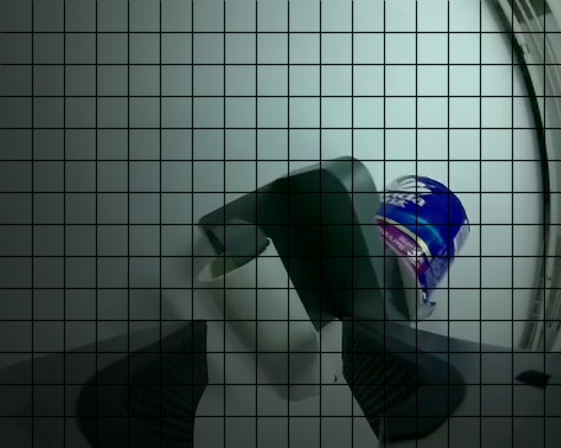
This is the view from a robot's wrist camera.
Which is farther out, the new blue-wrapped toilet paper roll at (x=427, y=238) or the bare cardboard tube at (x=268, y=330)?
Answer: The new blue-wrapped toilet paper roll
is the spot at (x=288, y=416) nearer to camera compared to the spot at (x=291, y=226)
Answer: Nope
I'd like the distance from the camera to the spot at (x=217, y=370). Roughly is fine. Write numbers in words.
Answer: One hundred eighty-four millimetres
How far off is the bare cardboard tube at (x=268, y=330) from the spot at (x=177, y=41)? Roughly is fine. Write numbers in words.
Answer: Two hundred thirty-two millimetres
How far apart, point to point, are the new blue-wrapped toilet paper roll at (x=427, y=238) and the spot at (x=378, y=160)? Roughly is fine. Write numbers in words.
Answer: One hundred thirty-three millimetres
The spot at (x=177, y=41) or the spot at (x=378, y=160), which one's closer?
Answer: The spot at (x=177, y=41)
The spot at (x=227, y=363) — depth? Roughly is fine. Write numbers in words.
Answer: One hundred eighty-eight millimetres
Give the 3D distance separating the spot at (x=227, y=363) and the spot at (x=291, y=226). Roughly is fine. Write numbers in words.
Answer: One hundred forty-eight millimetres
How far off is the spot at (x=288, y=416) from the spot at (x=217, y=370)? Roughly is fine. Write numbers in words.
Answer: One hundred thirty-one millimetres
